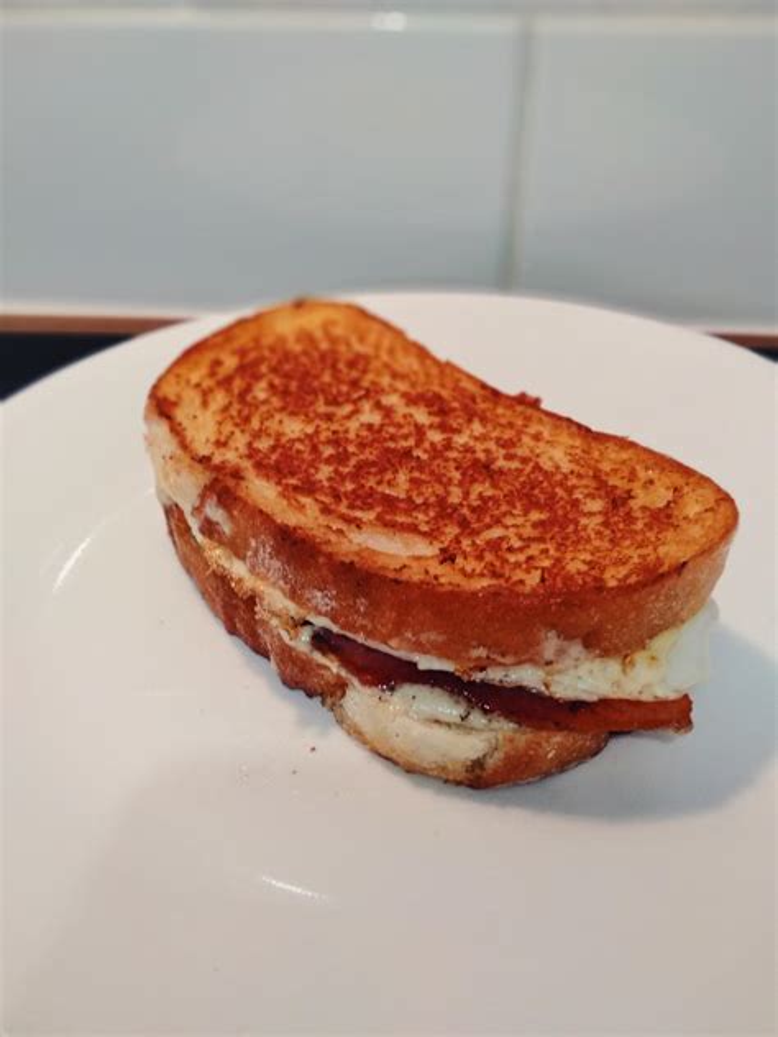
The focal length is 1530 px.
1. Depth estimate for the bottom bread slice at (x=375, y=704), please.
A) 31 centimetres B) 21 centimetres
A
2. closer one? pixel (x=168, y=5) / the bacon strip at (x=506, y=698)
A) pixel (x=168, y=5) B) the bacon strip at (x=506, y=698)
B
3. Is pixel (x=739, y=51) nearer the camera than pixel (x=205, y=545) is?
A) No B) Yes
A
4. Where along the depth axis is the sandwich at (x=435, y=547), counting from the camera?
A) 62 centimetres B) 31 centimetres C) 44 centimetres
B
